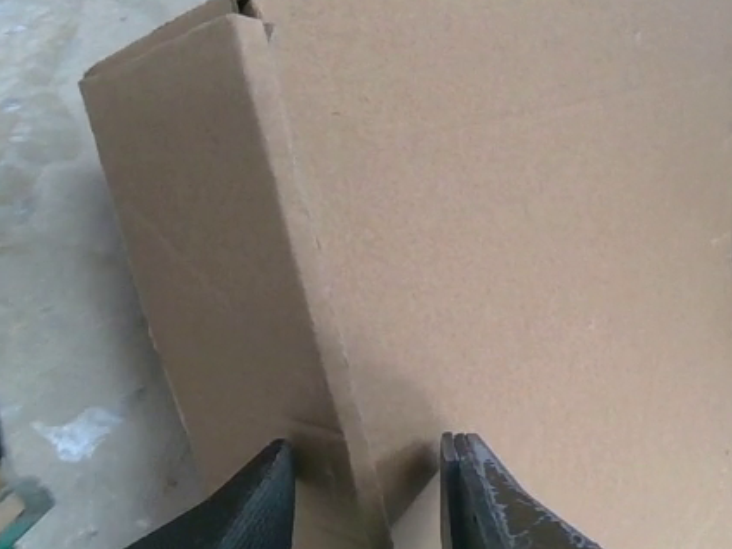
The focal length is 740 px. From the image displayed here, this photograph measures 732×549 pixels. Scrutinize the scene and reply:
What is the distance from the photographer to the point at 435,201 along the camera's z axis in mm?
152

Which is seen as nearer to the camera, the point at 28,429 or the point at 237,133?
the point at 237,133

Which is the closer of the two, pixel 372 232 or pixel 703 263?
pixel 372 232

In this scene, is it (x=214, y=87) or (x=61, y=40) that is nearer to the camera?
(x=214, y=87)

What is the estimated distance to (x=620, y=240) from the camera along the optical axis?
0.21 metres

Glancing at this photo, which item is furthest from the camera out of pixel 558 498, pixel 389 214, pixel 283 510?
pixel 558 498

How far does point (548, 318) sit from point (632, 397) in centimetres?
5.3

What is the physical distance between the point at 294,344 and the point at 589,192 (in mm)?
99

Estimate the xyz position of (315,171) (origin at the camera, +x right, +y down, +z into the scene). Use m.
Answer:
(-0.008, -0.017, 0.130)

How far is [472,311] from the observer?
0.524 feet

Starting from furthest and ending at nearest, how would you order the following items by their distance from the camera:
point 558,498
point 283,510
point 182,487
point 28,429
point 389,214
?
point 182,487 → point 28,429 → point 558,498 → point 389,214 → point 283,510

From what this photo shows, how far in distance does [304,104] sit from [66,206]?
4.22 inches

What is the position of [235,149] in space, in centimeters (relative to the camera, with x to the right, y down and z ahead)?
(-2.2, -2.1, 12.9)

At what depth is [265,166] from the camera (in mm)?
125

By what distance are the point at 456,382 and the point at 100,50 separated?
13.6cm

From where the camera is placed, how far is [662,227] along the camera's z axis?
0.23 m

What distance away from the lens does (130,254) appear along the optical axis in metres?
0.16

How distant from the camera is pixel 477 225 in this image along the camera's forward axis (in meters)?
0.16

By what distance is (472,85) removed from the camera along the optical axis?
6.33 inches

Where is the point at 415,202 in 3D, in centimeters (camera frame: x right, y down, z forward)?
(1.0, -1.4, 14.7)

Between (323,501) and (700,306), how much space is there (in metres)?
0.16

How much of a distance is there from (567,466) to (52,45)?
0.17 meters

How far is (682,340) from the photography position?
0.23 meters
